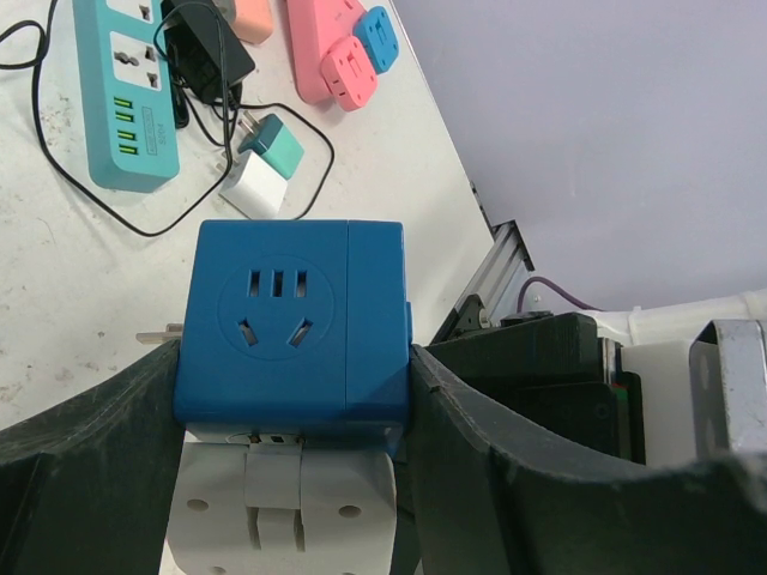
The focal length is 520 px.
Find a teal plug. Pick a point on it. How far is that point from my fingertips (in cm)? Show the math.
Where the fingertips would meet: pixel (294, 352), depth ~ 14.9 cm
Teal plug: pixel (271, 140), depth ~ 42.5 cm
Forward = object depth - fingertip depth = 42.5 - 14.9 = 27.6 cm
Right of the fingertips ~ -2.8 cm
Down from the fingertips ~ -14.2 cm
Straight-line distance = sqrt(forward**2 + right**2 + down**2) = sqrt(27.6**2 + (-2.8)**2 + (-14.2)**2) = 31.2 cm
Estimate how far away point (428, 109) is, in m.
0.70
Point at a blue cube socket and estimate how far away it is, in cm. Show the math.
Pixel: (295, 342)
Edges: (185, 321), (410, 332)
Span in pixels = sqrt((410 - 185)**2 + (332 - 321)**2) = 225 px
True span ~ 5.8 cm
Distance from the camera = focal length * true span / span in pixels = 520 * 5.8 / 225 = 13.4 cm
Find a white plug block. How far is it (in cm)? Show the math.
Pixel: (253, 191)
Edges: (232, 169), (279, 209)
Span in pixels = sqrt((279 - 232)**2 + (209 - 169)**2) = 62 px
True span ~ 4.8 cm
Distance from the camera = focal length * true span / span in pixels = 520 * 4.8 / 62 = 40.3 cm
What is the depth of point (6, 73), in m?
0.31
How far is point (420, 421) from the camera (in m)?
0.12
